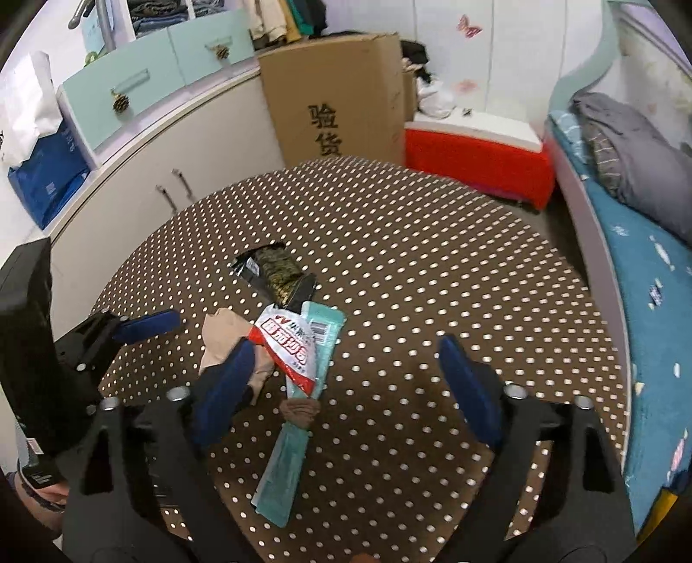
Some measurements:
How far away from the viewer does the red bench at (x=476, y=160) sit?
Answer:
The camera is separated from the red bench at (x=476, y=160) by 107 cm.
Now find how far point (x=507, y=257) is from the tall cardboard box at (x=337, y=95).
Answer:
Point (x=507, y=257) lies at a distance from the tall cardboard box at (x=337, y=95) of about 80 cm.
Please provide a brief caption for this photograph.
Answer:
Gripper above assorted wrappers on a polka-dot surface
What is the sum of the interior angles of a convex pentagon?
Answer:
The interior angles of a convex pentagon sum to 540 degrees.
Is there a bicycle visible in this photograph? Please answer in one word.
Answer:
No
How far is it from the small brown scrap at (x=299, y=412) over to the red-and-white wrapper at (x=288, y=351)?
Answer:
Between the small brown scrap at (x=299, y=412) and the red-and-white wrapper at (x=288, y=351), the distance is 4 cm.
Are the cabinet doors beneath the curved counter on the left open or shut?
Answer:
The cabinet doors are shut.
